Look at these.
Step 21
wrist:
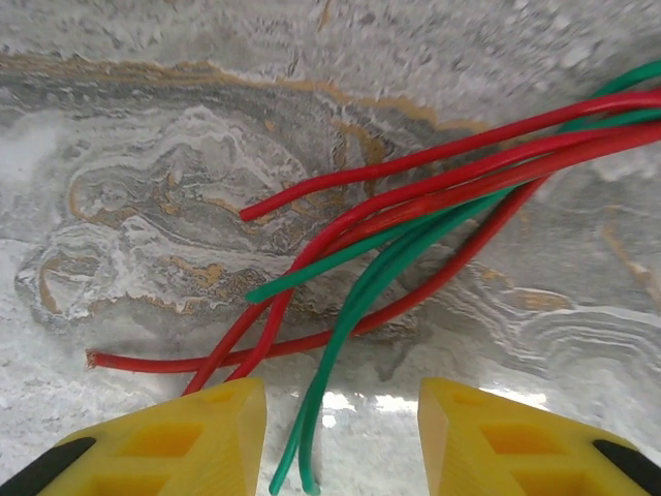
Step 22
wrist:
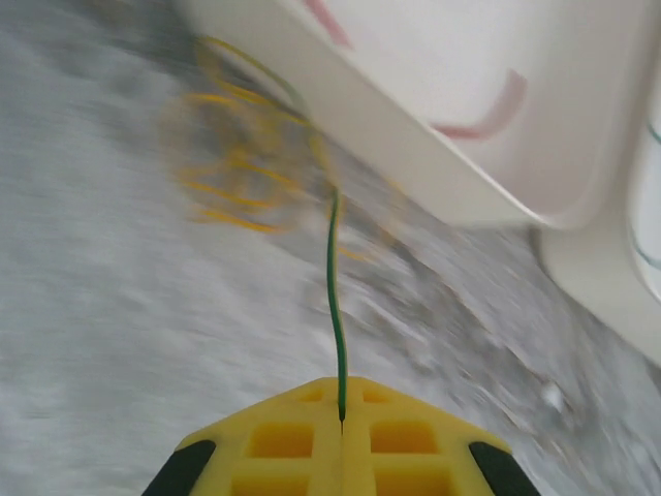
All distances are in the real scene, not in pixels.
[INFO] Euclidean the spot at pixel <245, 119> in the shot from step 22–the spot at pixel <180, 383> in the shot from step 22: 13.7 cm
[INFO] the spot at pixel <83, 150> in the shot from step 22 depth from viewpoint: 18.0 cm
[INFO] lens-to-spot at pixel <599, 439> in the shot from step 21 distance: 6.3 cm
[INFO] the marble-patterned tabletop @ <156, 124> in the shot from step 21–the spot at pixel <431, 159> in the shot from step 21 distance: 6.5 cm
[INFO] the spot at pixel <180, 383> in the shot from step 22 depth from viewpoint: 19.0 cm
